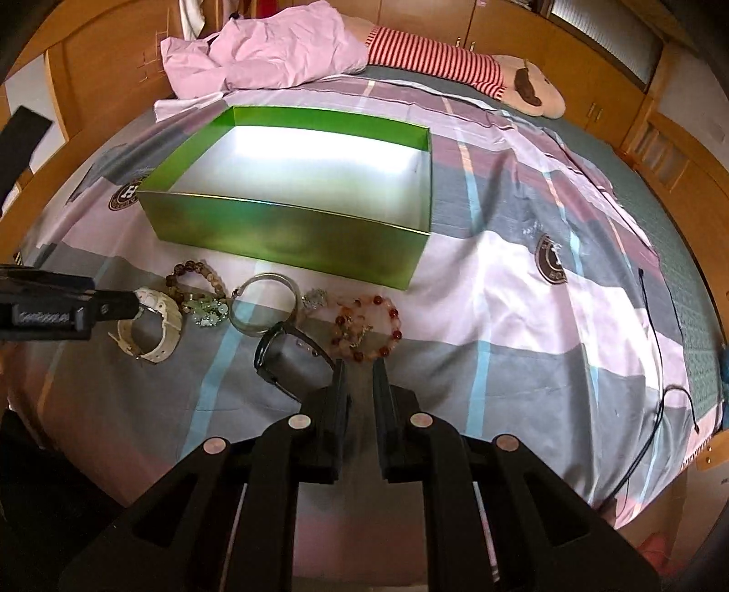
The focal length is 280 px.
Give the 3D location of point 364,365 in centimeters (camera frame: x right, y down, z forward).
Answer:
(0.3, 5.2, 20.7)

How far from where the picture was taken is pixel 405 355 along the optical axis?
21.3 centimetres

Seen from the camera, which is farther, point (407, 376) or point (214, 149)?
point (214, 149)

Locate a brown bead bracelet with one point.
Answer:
[196,278]

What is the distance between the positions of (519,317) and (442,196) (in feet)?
0.59

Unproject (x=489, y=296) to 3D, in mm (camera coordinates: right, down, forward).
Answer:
(126, 0, 253)

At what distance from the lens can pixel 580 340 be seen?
20.7 centimetres

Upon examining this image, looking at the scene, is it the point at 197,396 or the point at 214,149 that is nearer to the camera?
the point at 197,396

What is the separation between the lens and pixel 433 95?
584 mm

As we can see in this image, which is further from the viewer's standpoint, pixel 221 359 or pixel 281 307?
pixel 281 307

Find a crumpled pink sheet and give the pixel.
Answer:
(274, 55)

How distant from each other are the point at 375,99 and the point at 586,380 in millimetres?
636

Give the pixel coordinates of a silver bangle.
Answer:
(264, 305)

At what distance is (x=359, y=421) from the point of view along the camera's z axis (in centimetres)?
18.4

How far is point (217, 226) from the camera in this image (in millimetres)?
216

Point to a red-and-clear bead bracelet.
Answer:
(369, 328)

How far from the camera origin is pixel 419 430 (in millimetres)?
72

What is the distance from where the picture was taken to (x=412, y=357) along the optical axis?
21.3 centimetres

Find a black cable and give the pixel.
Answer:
[656,346]

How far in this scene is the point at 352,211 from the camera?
0.961ft

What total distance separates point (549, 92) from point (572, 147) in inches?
11.95

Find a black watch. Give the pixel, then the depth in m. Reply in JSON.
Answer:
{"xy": [292, 355], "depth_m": 0.204}

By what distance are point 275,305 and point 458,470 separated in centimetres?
19.8
